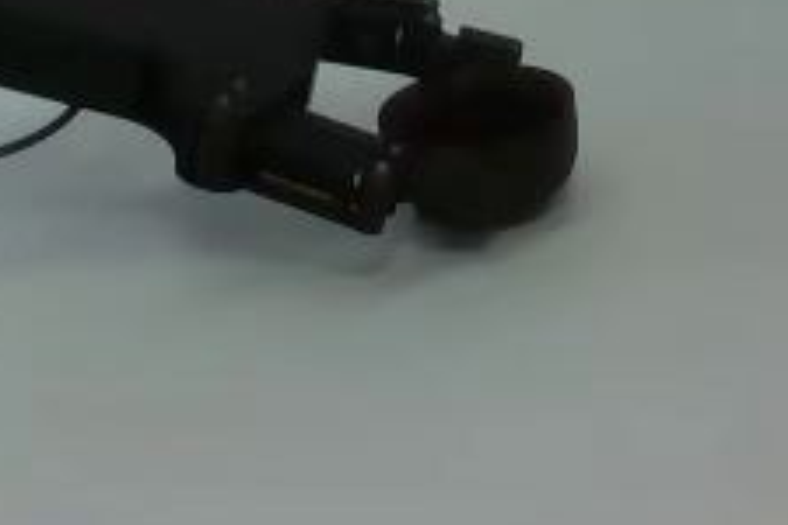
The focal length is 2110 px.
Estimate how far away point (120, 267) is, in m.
0.559
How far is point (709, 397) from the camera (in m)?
0.456
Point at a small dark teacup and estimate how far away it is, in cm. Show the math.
Pixel: (499, 148)
Endpoints: (394, 150), (576, 150)
Span in the image = 576 - 394 = 182 px
Actual span ≈ 4.7 cm
Distance from the camera = focal length · actual span / span in the image = 2110 · 4.7 / 182 = 54.5 cm
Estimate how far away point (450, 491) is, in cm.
43.9
